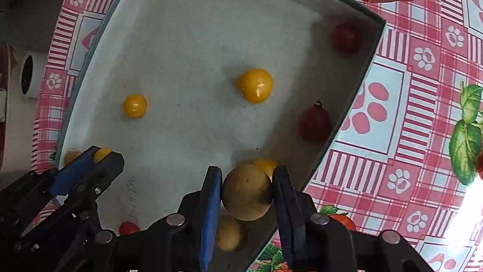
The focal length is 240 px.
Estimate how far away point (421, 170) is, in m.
0.143
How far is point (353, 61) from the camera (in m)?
0.155
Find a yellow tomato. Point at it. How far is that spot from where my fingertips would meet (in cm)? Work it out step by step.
Where the fingertips would meet: pixel (247, 179), depth ≈ 12.9 cm
Yellow tomato: pixel (255, 83), depth ≈ 15.4 cm
Forward = object depth - fingertip depth = 15.4 - 12.9 = 2.5 cm
Right of the fingertips ≈ 0.5 cm
Down from the fingertips ≈ -5.5 cm
Straight-line distance = √(forward² + right² + down²) = √(2.5² + 0.5² + (-5.5)²) = 6.1 cm
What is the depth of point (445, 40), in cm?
13.8
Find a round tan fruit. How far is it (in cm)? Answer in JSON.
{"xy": [246, 189], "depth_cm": 10.7}
